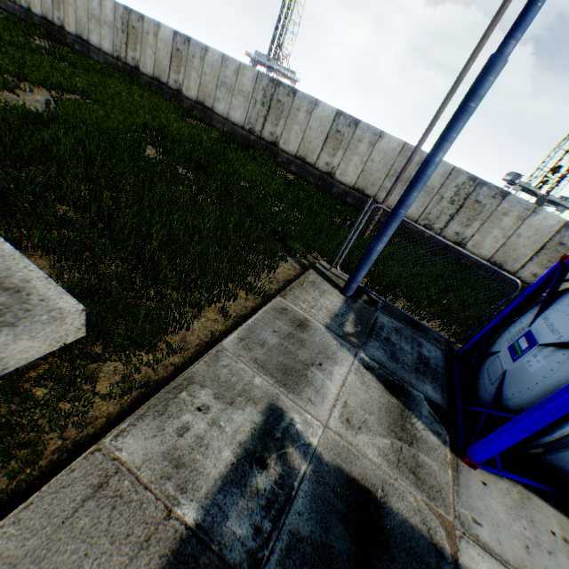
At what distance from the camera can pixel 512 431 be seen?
3965 mm

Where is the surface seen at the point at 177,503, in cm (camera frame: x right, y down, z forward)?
(-103, 211, 274)

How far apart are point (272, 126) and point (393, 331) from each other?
1370 centimetres

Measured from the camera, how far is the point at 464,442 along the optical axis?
468 centimetres

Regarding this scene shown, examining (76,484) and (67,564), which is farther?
(76,484)

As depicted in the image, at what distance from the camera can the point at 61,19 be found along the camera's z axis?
19.6m

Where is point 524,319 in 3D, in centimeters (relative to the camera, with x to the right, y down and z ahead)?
(447, 66, 531)

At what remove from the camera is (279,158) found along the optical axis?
16125 millimetres

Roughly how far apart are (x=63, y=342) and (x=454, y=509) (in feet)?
17.9

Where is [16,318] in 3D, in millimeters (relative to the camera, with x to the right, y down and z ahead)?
(-2849, 364, 3023)

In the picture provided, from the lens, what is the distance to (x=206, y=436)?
3311 mm

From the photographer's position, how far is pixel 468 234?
43.9ft

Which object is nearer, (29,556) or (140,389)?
(29,556)

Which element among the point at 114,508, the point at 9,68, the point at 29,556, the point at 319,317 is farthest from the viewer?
the point at 9,68

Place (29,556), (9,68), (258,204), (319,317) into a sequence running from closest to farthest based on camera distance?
(29,556) → (319,317) → (258,204) → (9,68)

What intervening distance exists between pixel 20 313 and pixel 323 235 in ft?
26.4

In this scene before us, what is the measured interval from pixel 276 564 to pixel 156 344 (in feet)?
9.66

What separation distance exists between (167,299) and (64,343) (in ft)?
5.67

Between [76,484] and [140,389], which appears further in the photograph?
[140,389]

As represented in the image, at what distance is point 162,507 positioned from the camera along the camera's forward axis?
2.67 metres

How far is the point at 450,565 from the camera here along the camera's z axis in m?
3.23

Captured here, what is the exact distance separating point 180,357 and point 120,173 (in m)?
5.80

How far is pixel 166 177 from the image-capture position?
8.62 meters
